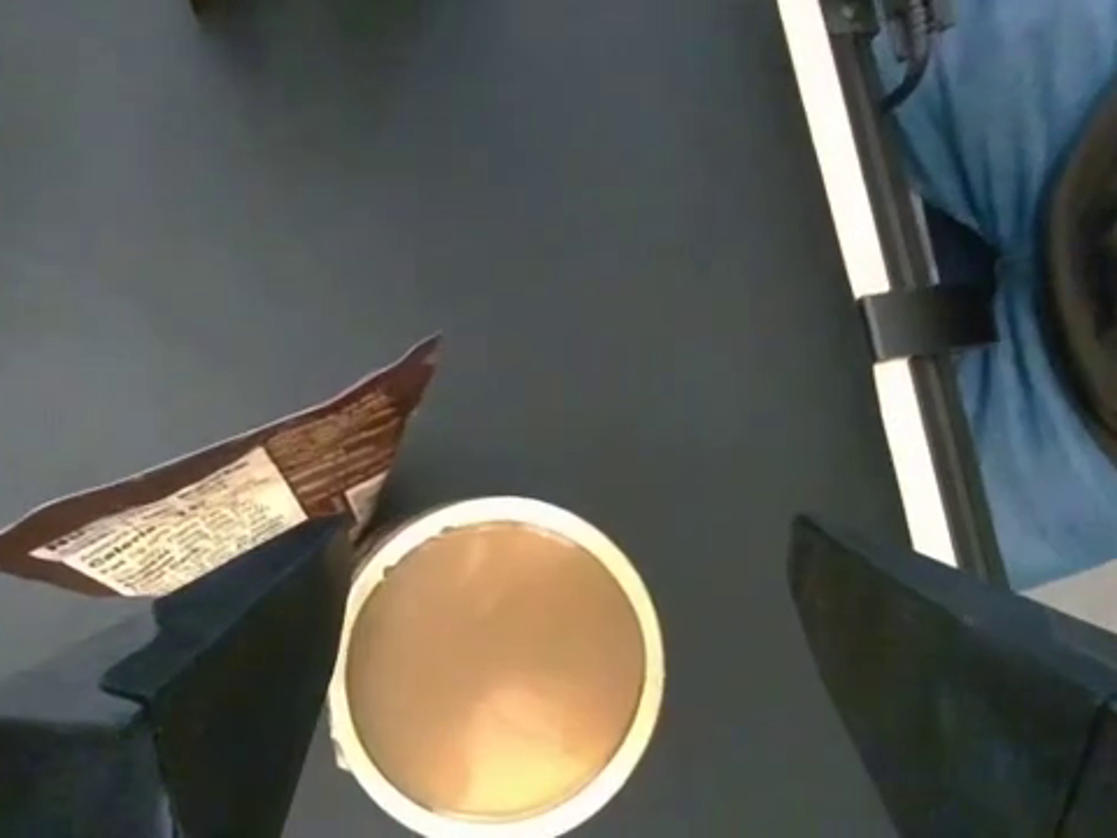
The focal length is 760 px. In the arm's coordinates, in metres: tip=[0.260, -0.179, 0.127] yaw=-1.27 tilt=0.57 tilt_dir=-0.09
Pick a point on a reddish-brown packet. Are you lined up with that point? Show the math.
Reddish-brown packet: at (212, 499)
Spot straight below the gripper: (518, 558)
Error right in the image ≈ -0.054 m
Error up in the image ≈ 0.012 m
Image right, in the arm's axes = (cos(yaw), sin(yaw)) = (cos(-1.27), sin(-1.27)) = (0.296, -0.955)
Image up, in the arm's axes = (-sin(yaw), cos(yaw)) = (0.955, 0.296)
Move = error right × image right + error up × image up = -0.054 × (0.296, -0.955) + 0.012 × (0.955, 0.296) = (-0.005, 0.055) m
Goal = tip + move = (0.260, -0.179) + (-0.005, 0.055) = (0.255, -0.124) m
Distance to move = √((-0.005)² + 0.055²) = 0.055 m
Lined up (within 0.02 m)? 0.055 ≥ 0.02, so no
